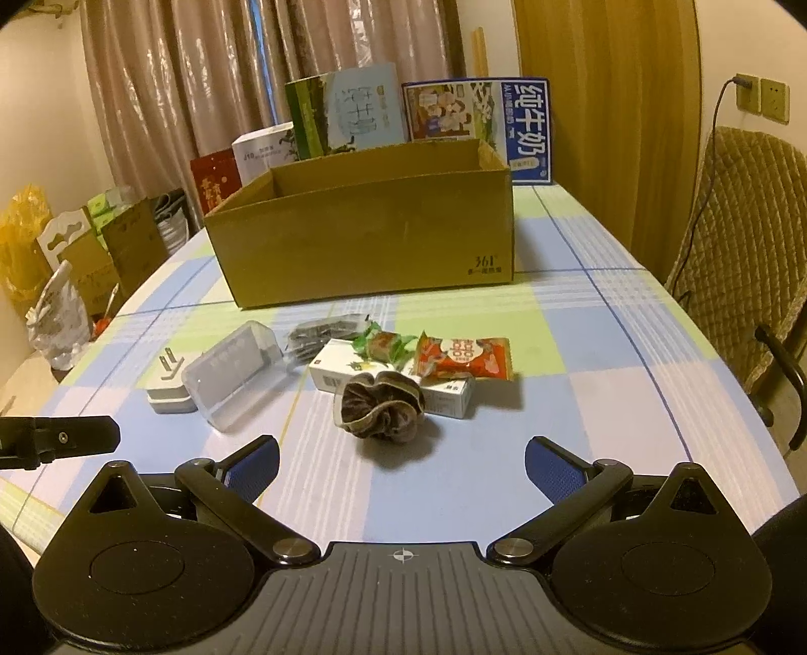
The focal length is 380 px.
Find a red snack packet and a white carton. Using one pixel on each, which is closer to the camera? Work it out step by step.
Red snack packet: at (438, 357), depth ≈ 25.9 cm
White carton: at (258, 151), depth ≈ 62.9 cm
Compare the depths: 25.9 < 62.9
Closer: red snack packet
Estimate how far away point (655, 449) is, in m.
0.214
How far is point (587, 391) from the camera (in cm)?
26.9
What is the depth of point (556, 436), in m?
0.243
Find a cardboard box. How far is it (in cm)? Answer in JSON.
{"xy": [421, 214], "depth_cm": 35.9}
